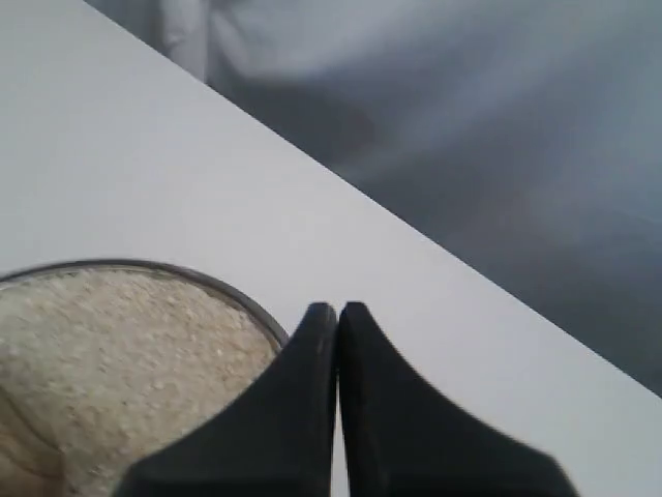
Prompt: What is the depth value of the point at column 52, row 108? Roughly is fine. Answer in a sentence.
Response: Measured from the camera, the point at column 52, row 108 is 48 cm away.

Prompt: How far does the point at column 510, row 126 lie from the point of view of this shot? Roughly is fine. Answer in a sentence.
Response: The photo places the point at column 510, row 126 at a depth of 56 cm.

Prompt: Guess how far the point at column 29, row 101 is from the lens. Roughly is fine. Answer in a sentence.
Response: Relative to the camera, the point at column 29, row 101 sits at a depth of 48 cm.

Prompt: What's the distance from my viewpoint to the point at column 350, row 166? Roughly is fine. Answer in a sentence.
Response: The depth of the point at column 350, row 166 is 73 cm.

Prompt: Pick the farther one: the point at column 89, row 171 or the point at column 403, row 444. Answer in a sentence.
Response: Of the point at column 89, row 171 and the point at column 403, row 444, the one farther from the camera is the point at column 89, row 171.

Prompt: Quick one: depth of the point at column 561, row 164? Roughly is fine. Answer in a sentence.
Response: The distance from the camera to the point at column 561, row 164 comes out to 55 cm.

